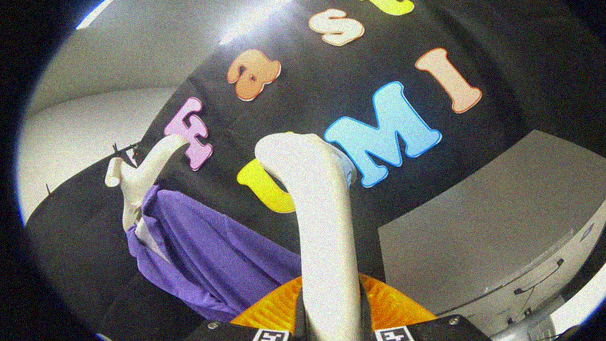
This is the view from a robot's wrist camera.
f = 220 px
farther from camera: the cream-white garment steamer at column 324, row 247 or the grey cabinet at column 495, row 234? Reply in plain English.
As for the cream-white garment steamer at column 324, row 247 and the grey cabinet at column 495, row 234, the farther away is the grey cabinet.
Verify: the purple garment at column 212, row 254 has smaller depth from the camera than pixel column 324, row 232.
no
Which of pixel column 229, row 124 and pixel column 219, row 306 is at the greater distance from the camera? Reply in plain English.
Checking pixel column 229, row 124 against pixel column 219, row 306, the farther from the camera turns out to be pixel column 229, row 124.
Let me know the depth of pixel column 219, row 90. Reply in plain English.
The range from the camera to pixel column 219, row 90 is 0.832 metres.
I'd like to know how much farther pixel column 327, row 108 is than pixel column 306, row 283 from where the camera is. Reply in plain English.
How much farther pixel column 327, row 108 is than pixel column 306, row 283 from the camera: 0.643 metres.
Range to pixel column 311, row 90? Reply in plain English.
Relative to the camera, pixel column 311, row 90 sits at a depth of 0.745 metres.
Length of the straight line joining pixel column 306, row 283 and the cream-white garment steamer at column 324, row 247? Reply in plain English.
The real-world distance between pixel column 306, row 283 and the cream-white garment steamer at column 324, row 247 is approximately 0.025 metres.
